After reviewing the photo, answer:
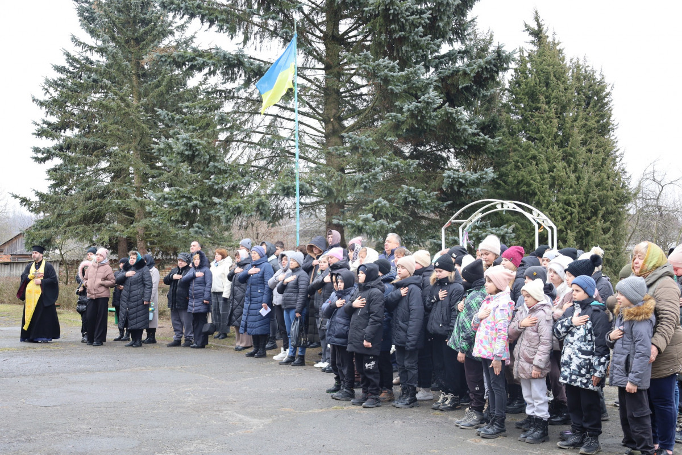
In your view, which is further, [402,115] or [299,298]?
[402,115]

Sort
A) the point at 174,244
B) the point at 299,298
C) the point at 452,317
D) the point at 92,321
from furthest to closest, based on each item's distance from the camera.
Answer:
the point at 174,244 > the point at 92,321 > the point at 299,298 > the point at 452,317

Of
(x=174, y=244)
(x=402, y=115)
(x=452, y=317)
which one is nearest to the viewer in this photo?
(x=452, y=317)

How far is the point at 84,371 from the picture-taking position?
10.0 meters

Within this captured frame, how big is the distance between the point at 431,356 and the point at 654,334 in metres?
3.09

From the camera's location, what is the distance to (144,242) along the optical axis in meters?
27.5

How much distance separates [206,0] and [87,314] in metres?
9.58

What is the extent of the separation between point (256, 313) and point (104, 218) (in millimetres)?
19778

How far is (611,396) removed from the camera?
8289mm

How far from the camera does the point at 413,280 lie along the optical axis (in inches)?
300

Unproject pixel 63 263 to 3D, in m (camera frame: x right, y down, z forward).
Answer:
(-13.47, 1.73, 29.22)

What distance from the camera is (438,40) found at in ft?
55.3

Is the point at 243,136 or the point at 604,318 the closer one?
the point at 604,318

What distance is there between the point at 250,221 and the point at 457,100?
7067 millimetres

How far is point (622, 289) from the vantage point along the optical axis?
542cm

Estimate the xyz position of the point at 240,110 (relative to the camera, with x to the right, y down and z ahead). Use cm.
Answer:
(-310, -361, 1856)

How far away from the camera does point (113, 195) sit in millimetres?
27656

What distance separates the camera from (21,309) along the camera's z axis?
23219mm

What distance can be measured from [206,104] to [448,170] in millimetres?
7419

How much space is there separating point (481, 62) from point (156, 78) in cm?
1730

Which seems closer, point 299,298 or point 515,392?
point 515,392

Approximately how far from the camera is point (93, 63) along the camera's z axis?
1169 inches

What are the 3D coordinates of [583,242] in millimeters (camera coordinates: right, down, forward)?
(7807, 467, 19359)
